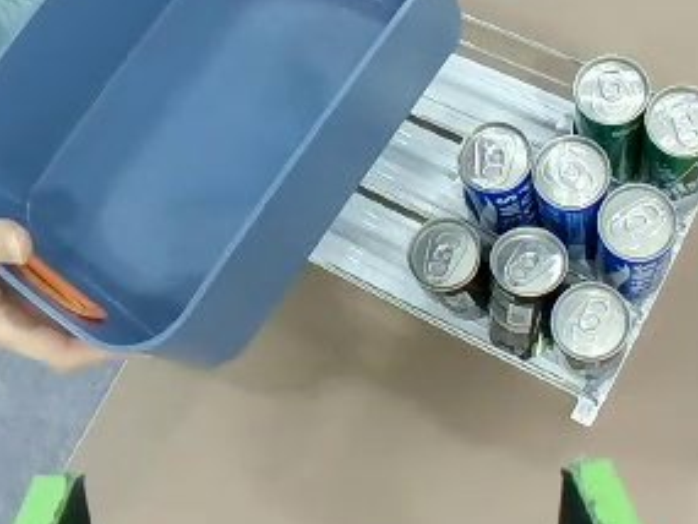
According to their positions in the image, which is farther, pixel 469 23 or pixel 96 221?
pixel 469 23

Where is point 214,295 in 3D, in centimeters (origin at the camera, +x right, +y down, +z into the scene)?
(-6.9, 1.7, 45.2)

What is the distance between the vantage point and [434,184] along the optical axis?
2.403 ft

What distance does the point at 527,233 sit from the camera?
580 mm

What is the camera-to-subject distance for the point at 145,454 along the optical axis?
748mm

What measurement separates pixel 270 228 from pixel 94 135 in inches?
7.69

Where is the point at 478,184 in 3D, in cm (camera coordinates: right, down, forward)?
(8.7, -5.1, 58.2)

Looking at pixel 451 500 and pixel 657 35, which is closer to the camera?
pixel 451 500

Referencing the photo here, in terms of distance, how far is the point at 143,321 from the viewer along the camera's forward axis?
0.54 meters

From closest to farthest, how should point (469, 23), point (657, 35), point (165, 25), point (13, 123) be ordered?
point (13, 123) → point (165, 25) → point (657, 35) → point (469, 23)

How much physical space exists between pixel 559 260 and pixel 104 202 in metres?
0.31

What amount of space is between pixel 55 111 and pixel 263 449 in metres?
0.33

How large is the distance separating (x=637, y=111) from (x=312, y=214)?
23.6cm

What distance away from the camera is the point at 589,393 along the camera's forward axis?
2.142 feet

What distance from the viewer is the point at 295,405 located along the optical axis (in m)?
0.72

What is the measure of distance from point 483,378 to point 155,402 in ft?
0.94

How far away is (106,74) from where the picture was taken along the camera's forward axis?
1.934ft

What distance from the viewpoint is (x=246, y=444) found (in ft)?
2.38

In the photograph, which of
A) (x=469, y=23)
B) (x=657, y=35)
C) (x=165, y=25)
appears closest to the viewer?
(x=165, y=25)

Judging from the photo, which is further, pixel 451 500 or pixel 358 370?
pixel 358 370

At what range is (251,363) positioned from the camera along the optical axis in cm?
74.3

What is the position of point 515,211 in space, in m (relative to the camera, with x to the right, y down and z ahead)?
(0.116, -0.034, 0.602)

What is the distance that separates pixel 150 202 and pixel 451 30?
0.22 meters
